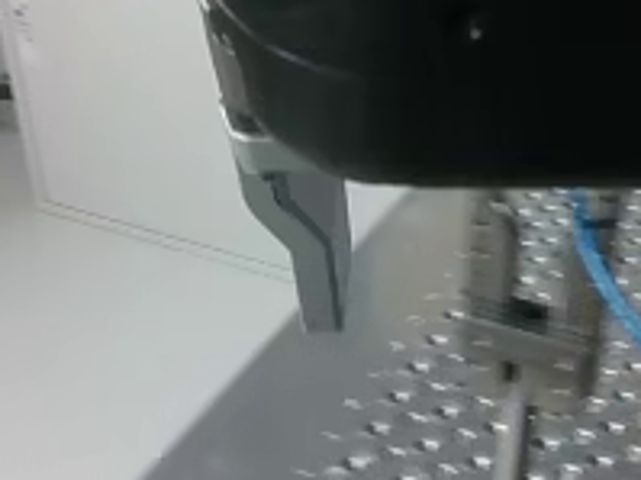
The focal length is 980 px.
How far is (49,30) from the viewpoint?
1571mm

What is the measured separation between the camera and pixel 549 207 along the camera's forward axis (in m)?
0.494

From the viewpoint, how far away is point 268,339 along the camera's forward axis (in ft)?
1.332

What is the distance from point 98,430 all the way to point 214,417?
102.0 cm

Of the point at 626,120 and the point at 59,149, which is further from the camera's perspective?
the point at 59,149

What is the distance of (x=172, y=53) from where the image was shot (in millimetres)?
1487

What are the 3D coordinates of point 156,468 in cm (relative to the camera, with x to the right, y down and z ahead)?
(-5.6, 7.9, 34.7)

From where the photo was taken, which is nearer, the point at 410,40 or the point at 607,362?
the point at 410,40

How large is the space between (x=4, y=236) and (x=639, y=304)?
145.7 cm

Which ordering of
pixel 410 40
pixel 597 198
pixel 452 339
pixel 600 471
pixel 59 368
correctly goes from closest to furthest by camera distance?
pixel 410 40, pixel 597 198, pixel 600 471, pixel 452 339, pixel 59 368

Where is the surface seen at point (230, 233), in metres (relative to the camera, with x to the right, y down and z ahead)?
(-0.145, -0.010, 1.624)

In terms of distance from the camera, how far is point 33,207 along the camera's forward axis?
1.801m

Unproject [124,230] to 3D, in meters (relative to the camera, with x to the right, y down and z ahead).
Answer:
(-0.331, -0.016, 1.725)

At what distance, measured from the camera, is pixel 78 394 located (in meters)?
1.394

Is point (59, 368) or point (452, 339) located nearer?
point (452, 339)

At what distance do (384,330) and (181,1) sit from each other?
3.643 ft

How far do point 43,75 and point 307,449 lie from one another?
1.380m

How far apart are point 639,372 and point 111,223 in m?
1.425

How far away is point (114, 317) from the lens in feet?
5.049

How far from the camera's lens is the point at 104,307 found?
156.0 centimetres

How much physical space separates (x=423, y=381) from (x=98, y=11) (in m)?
1.249

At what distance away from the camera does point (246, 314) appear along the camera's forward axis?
5.071 ft

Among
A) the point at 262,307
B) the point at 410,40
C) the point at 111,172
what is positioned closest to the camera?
the point at 410,40
